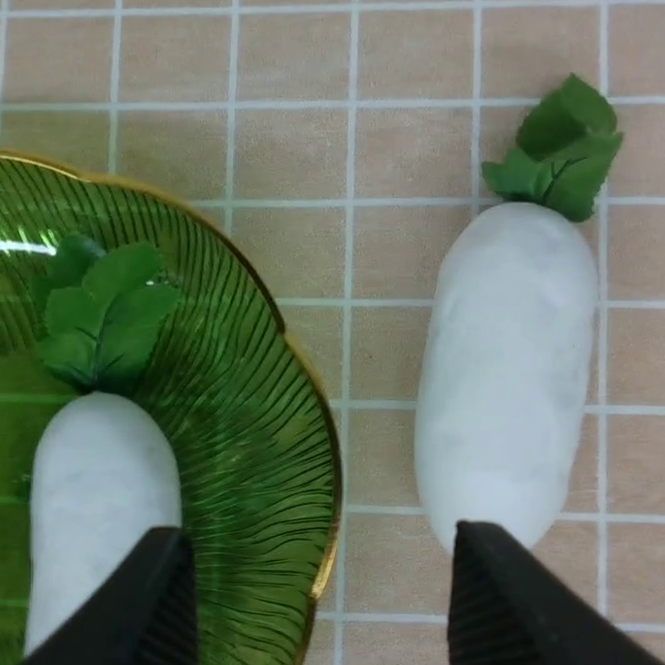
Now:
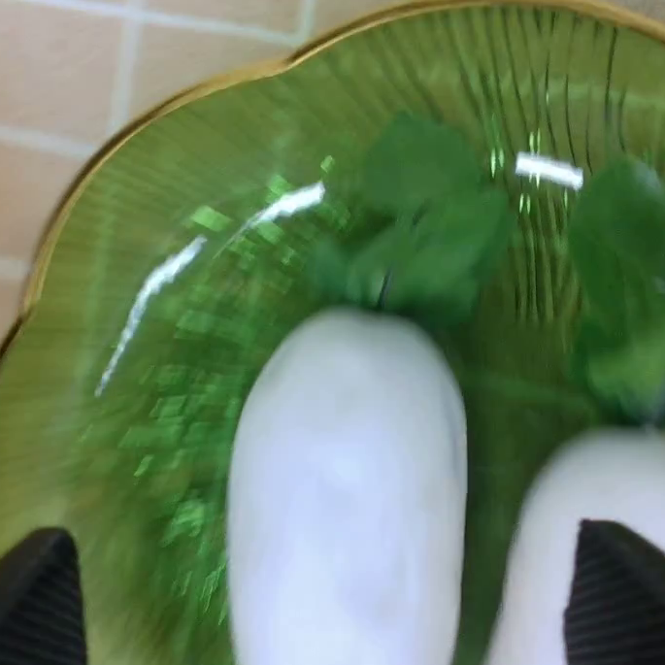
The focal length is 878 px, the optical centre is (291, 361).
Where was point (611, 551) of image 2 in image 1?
on the gripper
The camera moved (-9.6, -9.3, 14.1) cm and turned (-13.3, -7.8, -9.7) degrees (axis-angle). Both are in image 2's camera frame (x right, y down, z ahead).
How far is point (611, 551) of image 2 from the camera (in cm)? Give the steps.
Same point in image 1: it moves with the camera, so can't triangulate
Depth ≈ 10.3 cm
